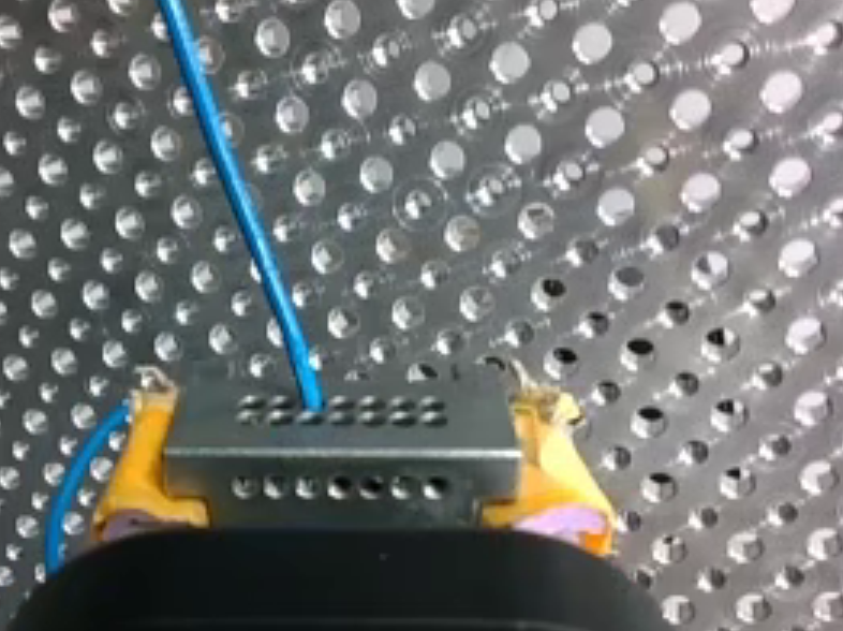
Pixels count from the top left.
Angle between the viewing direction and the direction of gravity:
24°
